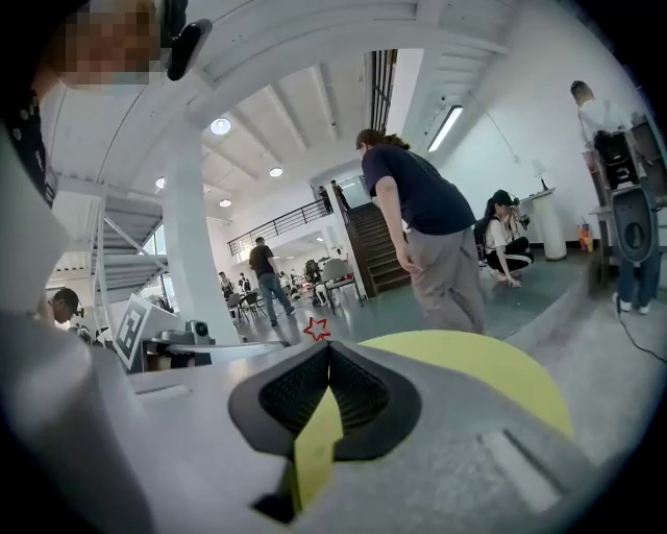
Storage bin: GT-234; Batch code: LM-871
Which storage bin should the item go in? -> GT-234
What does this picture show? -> A wide-angle view from a gripper in a large white-walled indoor space, with several people standing or crouching and a staircase in the background.
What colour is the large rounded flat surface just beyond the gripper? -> Yellow-green
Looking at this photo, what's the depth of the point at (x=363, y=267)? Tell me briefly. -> The depth is 2.38 m.
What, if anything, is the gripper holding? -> The gripper doesn't appear to be holding anything.
